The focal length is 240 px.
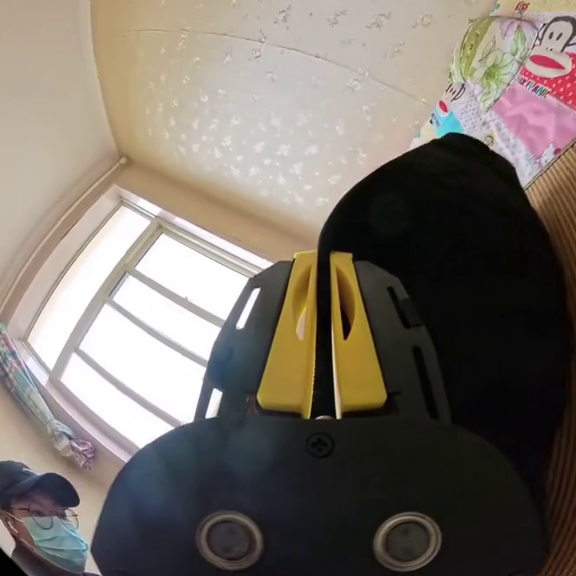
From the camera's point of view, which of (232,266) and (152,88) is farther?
(232,266)

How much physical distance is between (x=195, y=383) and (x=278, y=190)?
5.463 ft

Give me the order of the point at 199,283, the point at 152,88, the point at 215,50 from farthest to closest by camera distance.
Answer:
1. the point at 199,283
2. the point at 152,88
3. the point at 215,50

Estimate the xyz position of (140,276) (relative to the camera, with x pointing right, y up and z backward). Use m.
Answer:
(-1.444, 0.081, -2.159)

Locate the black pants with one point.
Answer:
(457, 267)

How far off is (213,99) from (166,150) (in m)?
0.899

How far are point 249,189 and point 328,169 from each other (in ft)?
2.553

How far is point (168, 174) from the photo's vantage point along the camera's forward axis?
2.224 meters

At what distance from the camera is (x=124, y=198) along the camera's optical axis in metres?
2.423

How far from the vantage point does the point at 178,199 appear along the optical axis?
2.238 meters

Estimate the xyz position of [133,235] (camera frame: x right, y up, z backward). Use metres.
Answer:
(-1.696, 0.516, -2.337)

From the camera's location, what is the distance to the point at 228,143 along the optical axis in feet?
5.215

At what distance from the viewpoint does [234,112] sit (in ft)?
4.392

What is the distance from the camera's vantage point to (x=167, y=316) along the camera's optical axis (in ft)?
6.710

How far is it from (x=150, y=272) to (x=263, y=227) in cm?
121.1

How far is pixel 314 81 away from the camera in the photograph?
974 millimetres

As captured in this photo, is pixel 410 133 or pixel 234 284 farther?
pixel 234 284

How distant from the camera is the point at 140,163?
89.32 inches
